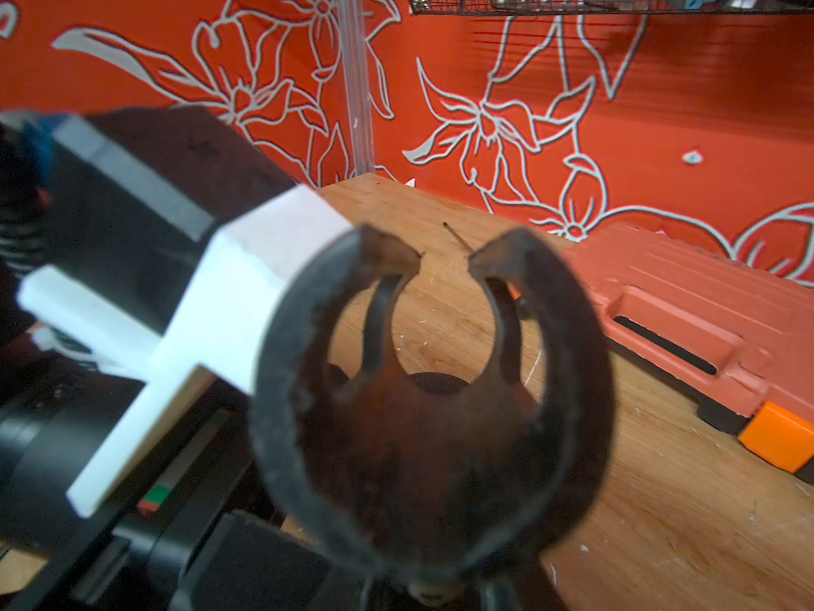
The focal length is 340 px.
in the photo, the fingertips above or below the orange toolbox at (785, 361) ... Below.
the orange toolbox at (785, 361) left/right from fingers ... 26.6 centimeters to the right.
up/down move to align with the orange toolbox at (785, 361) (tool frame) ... 7.1 centimeters down.
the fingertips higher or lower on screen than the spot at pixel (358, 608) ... Higher.
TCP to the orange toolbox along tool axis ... 15.4 centimeters.
